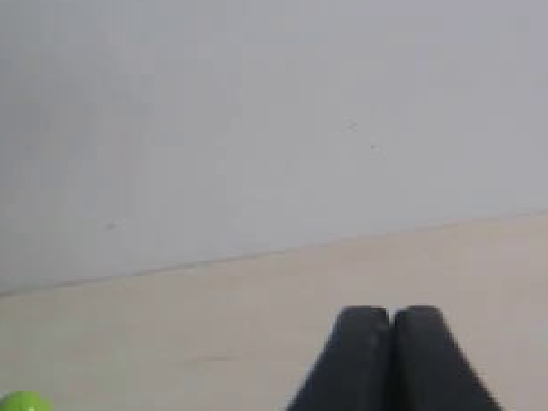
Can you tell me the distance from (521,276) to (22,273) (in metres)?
0.381

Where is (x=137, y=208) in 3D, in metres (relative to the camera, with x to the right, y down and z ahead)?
(-0.103, 0.001, 0.704)

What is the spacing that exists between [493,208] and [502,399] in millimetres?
234

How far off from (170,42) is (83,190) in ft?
0.439

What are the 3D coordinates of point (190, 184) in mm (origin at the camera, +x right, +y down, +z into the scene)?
(-64, -16, 697)

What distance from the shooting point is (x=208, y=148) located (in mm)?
685

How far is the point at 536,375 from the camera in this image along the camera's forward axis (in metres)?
0.525

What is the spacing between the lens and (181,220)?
711 mm

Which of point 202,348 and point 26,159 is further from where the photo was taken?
point 26,159

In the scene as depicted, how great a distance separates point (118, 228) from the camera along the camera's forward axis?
2.333 feet

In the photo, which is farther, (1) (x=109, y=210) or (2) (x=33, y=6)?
(1) (x=109, y=210)

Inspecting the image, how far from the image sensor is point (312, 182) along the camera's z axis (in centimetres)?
70.0

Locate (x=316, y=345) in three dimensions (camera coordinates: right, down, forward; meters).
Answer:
(0.028, 0.091, 0.594)

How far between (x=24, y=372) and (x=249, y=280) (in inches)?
6.52

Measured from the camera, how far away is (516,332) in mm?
569

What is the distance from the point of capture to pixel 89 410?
57.1cm

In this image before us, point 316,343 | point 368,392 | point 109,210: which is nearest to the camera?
point 368,392

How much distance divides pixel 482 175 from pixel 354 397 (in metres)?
0.631

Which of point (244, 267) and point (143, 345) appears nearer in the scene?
point (143, 345)

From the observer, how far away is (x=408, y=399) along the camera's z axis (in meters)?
0.094

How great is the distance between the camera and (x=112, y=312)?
2.219 feet

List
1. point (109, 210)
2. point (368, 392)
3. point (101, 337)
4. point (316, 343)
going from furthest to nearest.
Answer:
point (109, 210) → point (101, 337) → point (316, 343) → point (368, 392)

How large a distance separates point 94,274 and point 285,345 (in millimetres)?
199
